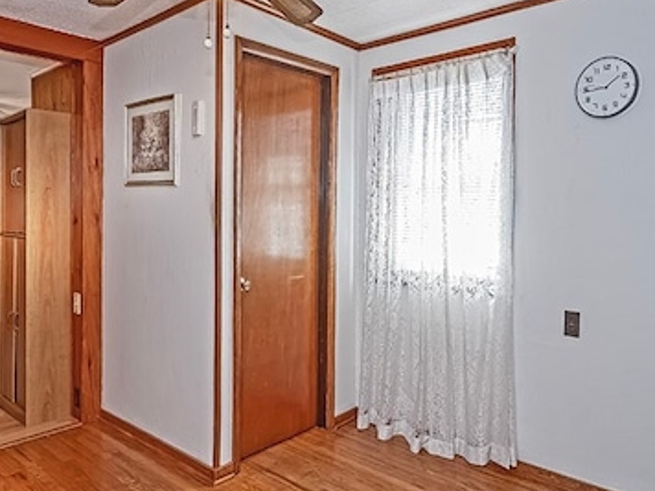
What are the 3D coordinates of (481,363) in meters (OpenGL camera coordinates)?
(0.77, -0.61, -3.01)

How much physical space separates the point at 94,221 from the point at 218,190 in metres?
1.16

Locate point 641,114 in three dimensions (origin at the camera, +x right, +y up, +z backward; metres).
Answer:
(1.35, 0.57, -2.61)

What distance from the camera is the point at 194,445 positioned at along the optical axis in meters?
2.79

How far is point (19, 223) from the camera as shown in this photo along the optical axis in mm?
3334

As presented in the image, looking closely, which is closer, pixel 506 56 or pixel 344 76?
pixel 506 56

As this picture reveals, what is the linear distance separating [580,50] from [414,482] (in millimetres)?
2202

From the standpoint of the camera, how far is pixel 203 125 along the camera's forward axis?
2684 millimetres

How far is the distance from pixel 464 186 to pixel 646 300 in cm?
96

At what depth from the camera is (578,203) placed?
2.77 m

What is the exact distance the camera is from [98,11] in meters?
2.82

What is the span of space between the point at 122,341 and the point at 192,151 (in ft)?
4.16

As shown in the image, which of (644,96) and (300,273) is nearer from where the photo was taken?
(644,96)

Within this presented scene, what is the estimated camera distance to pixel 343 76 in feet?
11.3

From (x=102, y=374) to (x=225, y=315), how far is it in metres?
1.21

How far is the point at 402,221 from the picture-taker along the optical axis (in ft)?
10.8

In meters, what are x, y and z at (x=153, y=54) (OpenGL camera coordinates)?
(-0.96, 1.05, -2.96)

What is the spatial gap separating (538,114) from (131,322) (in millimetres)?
2431

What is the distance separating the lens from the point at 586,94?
8.94 ft

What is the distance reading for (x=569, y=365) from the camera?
9.24 ft

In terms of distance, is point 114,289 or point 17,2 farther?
point 114,289
